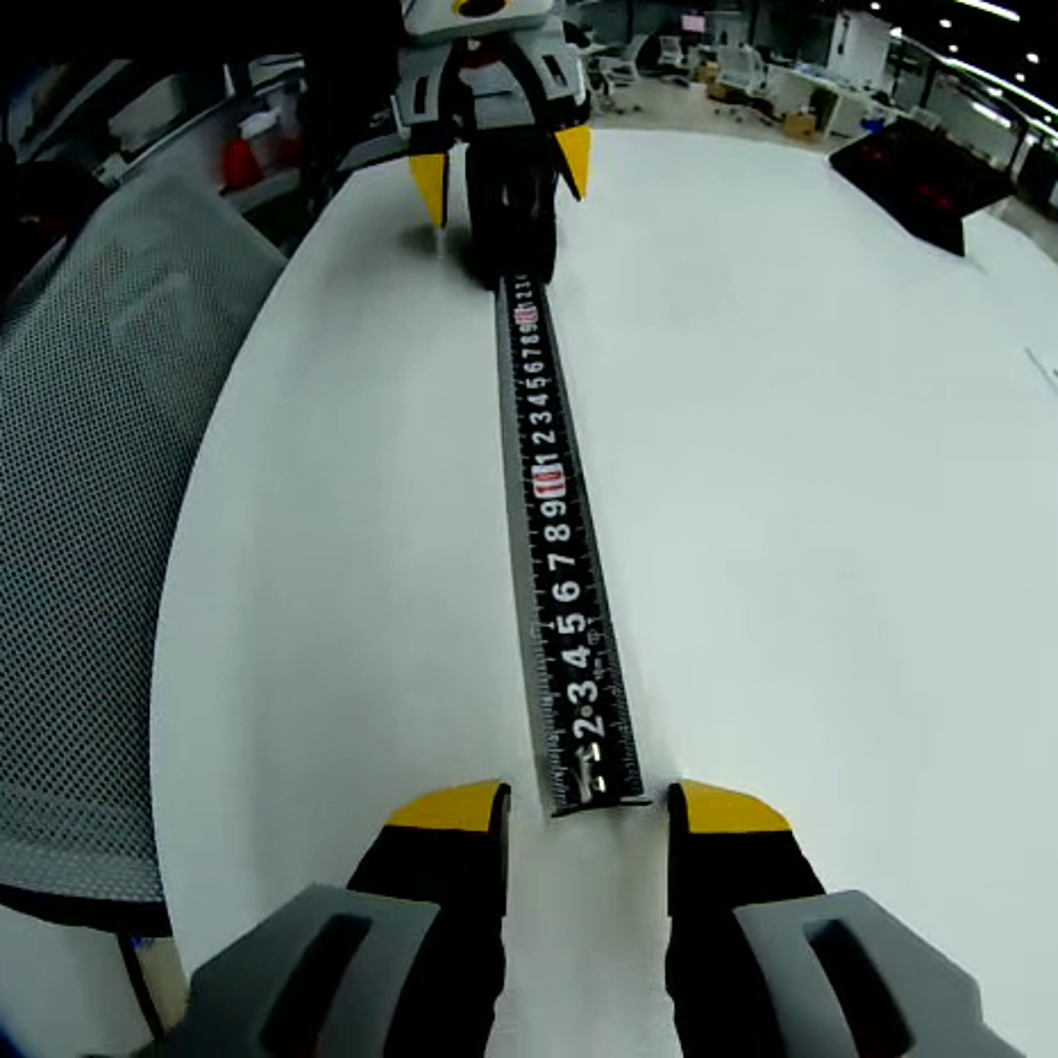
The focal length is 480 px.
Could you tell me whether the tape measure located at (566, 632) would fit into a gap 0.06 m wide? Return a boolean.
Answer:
true
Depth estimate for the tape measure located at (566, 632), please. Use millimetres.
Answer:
Roughly 141 mm.
